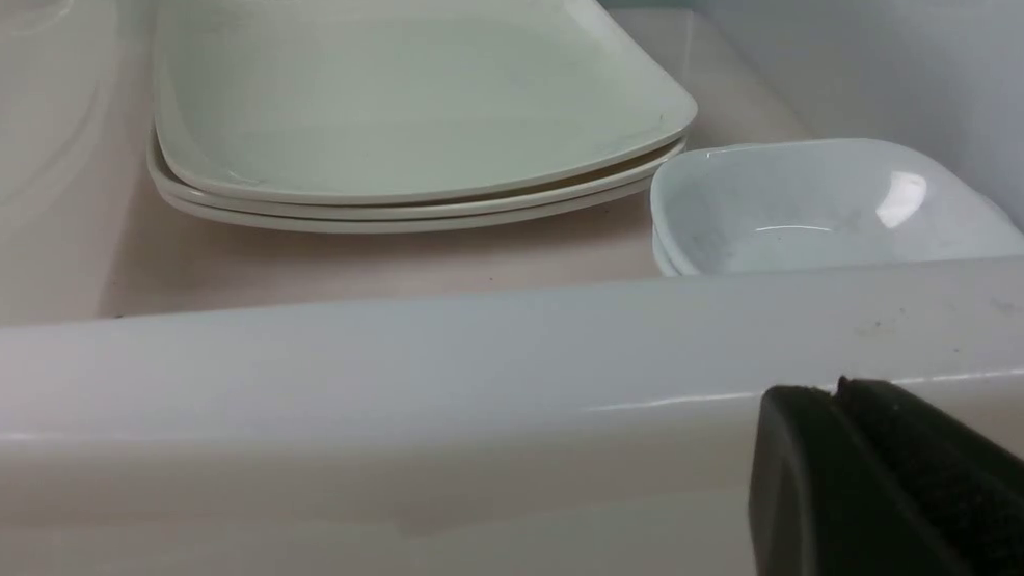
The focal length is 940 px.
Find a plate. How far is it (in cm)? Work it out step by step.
Position in the image: (432, 84)
Edges: (156, 100), (657, 65)
Apparent span = √((657 − 156)² + (100 − 65)²) = 502 px
Real span ≈ 23.9 cm
Depth = focal length × real span / apparent span = 940 × 23.9 / 502 = 44.8 cm
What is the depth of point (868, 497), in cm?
9.1
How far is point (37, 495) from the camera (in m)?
0.139
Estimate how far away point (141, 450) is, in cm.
13.7
